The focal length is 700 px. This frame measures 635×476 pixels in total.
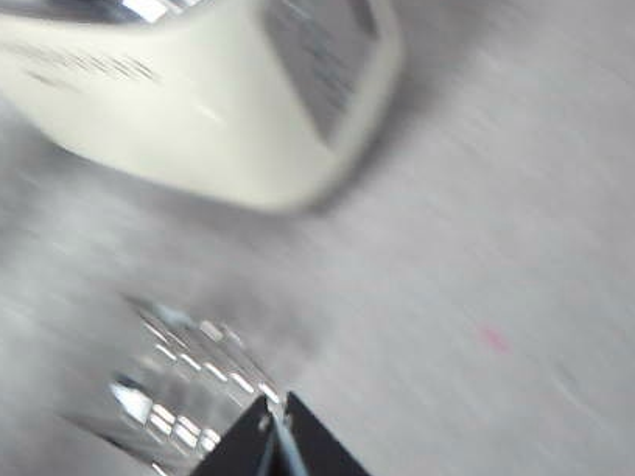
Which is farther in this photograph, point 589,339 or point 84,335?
point 84,335

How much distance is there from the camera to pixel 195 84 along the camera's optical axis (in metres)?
0.31

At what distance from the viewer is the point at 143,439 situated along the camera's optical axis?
15.48 inches

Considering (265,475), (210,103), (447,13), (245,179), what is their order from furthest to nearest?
1. (447,13)
2. (245,179)
3. (210,103)
4. (265,475)

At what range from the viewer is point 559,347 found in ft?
1.15

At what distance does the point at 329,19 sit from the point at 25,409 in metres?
0.29

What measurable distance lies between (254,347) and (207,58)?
0.559ft

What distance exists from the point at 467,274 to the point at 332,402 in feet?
0.33

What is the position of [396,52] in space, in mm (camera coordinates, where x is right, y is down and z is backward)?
(46, -110, -426)

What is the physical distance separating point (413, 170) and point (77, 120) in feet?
0.65

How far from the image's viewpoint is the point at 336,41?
14.05 inches

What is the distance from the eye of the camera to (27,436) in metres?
0.42

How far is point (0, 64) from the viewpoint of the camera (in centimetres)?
38.0

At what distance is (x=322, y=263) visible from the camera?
16.12 inches

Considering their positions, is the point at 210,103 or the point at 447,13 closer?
the point at 210,103

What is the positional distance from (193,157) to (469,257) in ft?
0.52

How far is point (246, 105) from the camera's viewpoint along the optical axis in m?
0.33

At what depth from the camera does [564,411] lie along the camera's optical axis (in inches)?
13.19

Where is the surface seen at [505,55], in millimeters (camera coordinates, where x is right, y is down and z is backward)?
(112, -109, -436)

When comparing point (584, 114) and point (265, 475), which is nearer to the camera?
point (265, 475)

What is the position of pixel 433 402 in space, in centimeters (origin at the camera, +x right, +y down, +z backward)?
(5.9, 8.3, -35.5)

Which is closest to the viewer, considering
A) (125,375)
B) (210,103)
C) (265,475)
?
(265,475)

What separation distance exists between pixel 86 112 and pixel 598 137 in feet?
0.92
